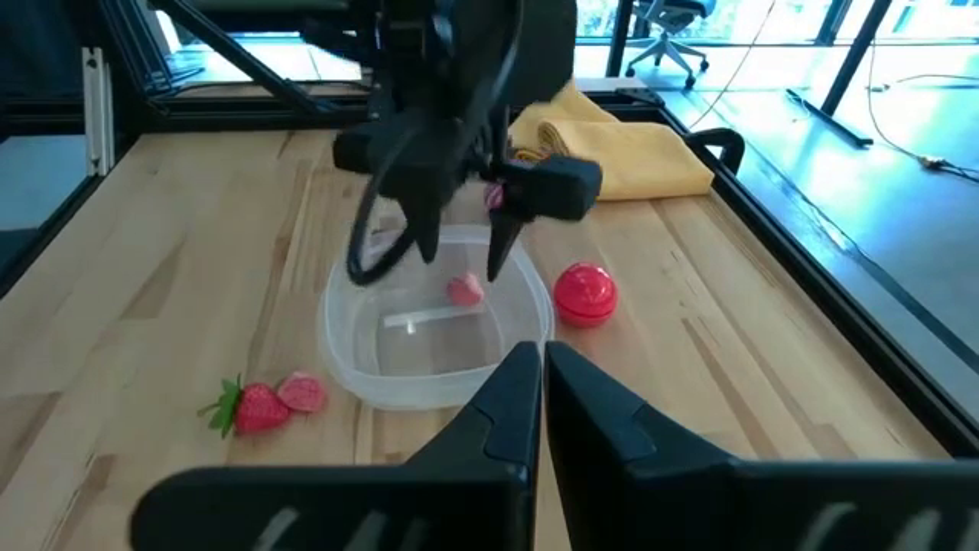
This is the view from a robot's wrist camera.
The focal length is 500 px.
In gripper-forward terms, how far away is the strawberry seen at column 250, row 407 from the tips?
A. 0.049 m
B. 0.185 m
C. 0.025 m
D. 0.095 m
B
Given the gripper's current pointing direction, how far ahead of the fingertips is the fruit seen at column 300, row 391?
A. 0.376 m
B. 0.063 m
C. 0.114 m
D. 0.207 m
D
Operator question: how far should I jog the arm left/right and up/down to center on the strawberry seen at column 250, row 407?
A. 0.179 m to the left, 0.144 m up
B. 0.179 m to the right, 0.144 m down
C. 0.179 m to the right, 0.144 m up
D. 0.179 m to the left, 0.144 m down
D
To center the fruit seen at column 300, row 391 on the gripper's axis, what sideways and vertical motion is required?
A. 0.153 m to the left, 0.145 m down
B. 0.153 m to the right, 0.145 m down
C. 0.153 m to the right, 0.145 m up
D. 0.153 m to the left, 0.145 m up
A
